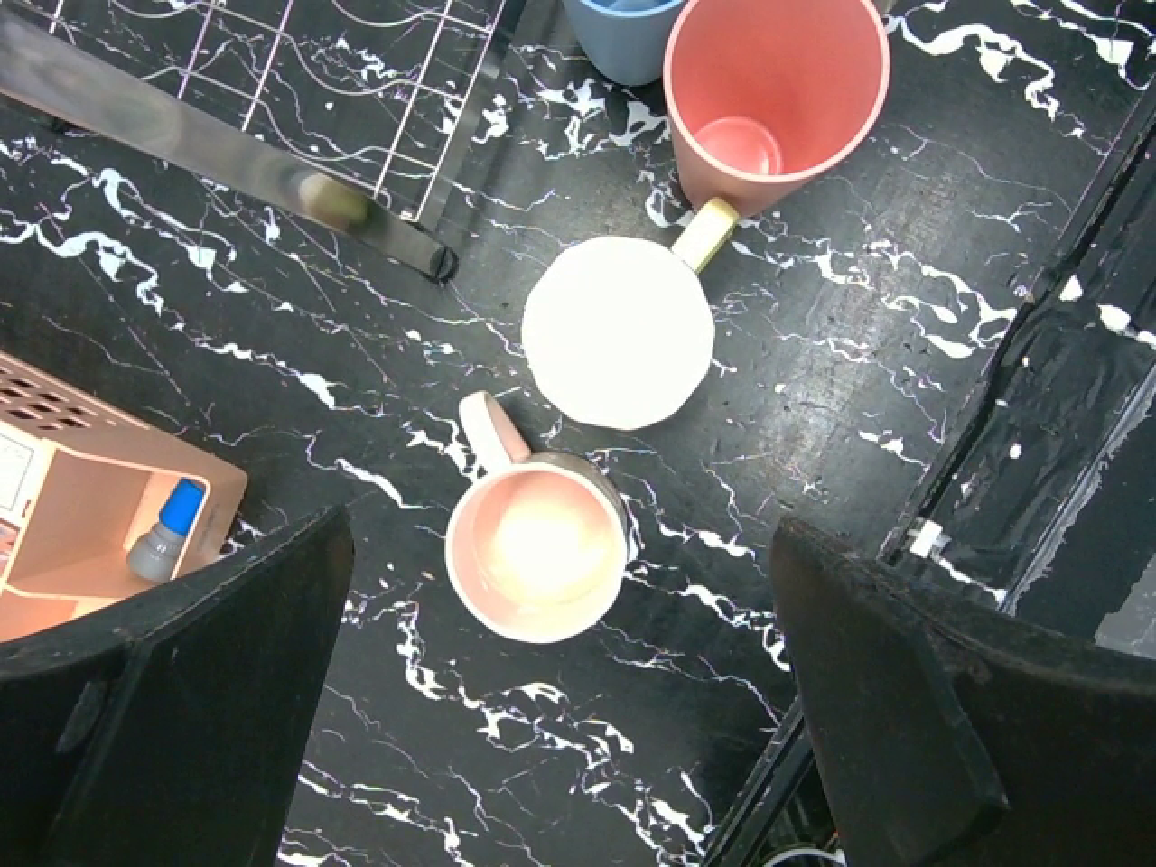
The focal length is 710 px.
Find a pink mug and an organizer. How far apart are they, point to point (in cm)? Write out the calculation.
Pink mug: pixel (535, 537), depth ≈ 42.7 cm
Organizer: pixel (91, 474), depth ≈ 39.3 cm
Difference in the image plane ≈ 25.1 cm
Depth difference = 42.7 − 39.3 = 3.4 cm
Straight-line distance = √(difference in the image plane² + depth difference²) = √(25.1² + 3.4²) = 25.3 cm
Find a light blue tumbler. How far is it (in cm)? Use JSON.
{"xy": [620, 35], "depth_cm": 32.3}
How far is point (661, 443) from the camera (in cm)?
41.9
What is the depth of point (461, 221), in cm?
42.0
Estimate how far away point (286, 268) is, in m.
0.432
